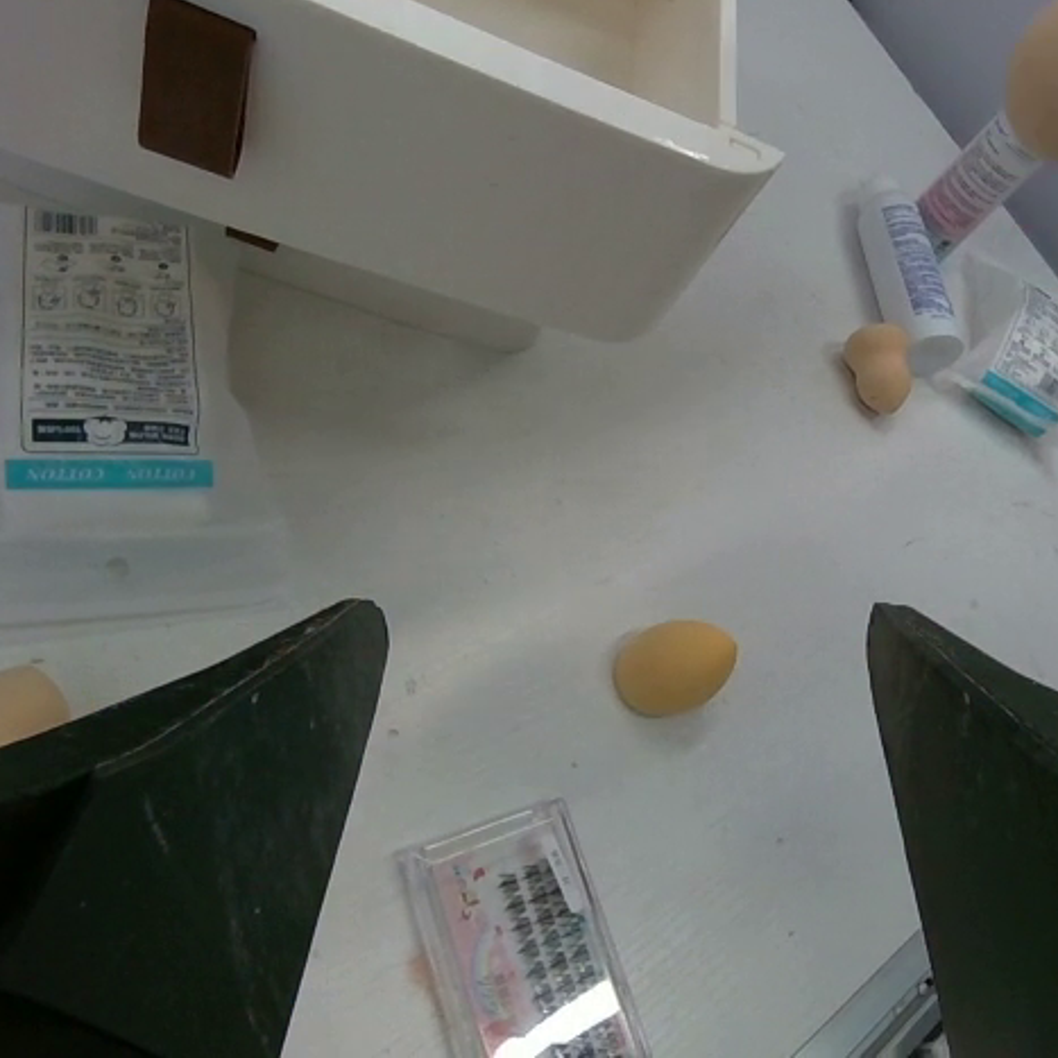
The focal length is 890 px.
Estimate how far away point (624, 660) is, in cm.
38.8
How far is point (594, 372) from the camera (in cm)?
47.0
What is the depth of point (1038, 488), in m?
0.602
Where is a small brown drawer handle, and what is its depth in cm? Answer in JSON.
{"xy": [200, 50], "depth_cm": 18.5}
